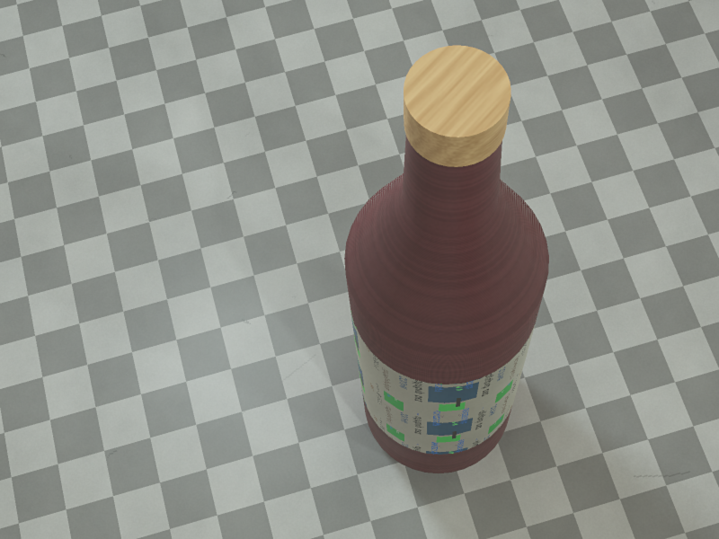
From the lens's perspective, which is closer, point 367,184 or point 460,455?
point 460,455

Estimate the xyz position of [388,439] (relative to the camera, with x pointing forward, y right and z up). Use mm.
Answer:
(552, 14, -83)

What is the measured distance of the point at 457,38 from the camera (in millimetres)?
682

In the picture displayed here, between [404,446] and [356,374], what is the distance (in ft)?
0.226

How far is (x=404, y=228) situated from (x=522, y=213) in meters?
0.048

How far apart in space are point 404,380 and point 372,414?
0.099 m

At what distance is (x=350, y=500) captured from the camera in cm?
57.4

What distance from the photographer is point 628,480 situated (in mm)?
572

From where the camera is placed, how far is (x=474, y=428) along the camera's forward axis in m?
0.511

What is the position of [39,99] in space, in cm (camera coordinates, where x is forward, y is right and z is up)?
(67.8, -19.1, 10.2)

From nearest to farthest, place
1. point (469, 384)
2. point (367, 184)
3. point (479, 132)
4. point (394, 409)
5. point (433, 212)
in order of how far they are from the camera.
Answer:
point (479, 132) → point (433, 212) → point (469, 384) → point (394, 409) → point (367, 184)

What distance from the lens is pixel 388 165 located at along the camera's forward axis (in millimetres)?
650

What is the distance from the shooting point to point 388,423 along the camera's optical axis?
0.523 metres

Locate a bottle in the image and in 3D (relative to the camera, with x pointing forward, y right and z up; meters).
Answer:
(446, 272), at (0.380, 0.029, -0.001)

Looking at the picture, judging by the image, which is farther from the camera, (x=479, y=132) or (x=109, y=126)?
(x=109, y=126)

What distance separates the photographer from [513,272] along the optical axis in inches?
15.48

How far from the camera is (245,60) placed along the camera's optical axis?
0.682 meters

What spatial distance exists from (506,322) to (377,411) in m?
0.135
